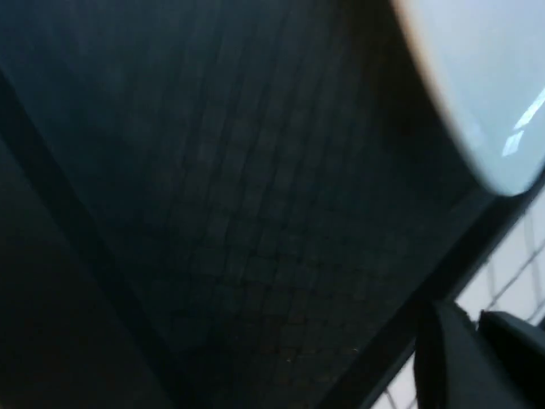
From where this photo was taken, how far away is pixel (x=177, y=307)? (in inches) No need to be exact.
Roughly 6 in from the viewpoint.
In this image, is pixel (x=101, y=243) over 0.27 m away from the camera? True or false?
False.
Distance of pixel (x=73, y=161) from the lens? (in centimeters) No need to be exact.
Approximately 13 cm.
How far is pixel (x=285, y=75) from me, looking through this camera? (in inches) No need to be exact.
Roughly 7 in from the viewpoint.
